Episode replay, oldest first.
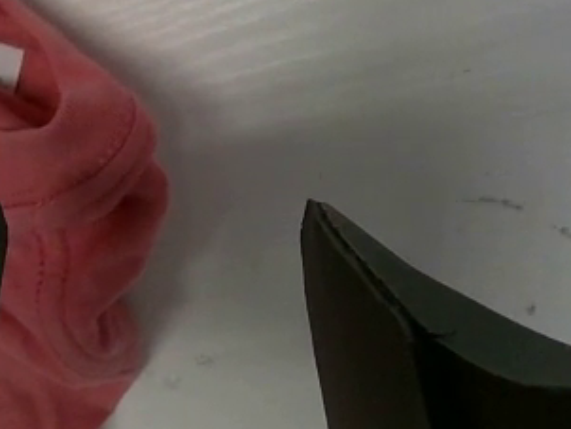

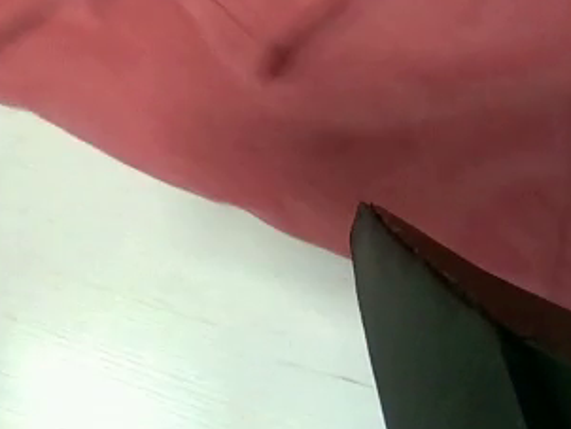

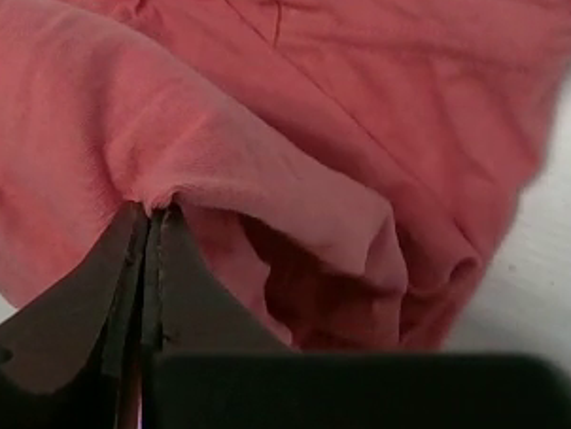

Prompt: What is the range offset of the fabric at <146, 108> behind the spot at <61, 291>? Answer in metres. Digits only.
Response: 0.069

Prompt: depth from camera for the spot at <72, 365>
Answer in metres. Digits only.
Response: 0.070

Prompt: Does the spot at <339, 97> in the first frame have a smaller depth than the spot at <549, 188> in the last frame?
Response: yes

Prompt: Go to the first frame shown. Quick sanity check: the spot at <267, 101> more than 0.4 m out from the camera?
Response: no

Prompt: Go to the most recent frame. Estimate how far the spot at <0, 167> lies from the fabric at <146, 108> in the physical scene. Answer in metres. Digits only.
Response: 0.042

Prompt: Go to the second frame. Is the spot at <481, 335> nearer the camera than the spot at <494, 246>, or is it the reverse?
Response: spot at <481, 335>

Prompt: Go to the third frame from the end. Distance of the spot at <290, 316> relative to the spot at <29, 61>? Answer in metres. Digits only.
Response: 0.110

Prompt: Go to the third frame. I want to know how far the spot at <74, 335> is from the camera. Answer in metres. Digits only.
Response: 0.081

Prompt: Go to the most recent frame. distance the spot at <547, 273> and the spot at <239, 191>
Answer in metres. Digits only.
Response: 0.158

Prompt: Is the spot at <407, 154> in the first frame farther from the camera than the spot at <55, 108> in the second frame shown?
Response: no

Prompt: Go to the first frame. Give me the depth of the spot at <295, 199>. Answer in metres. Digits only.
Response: 0.218

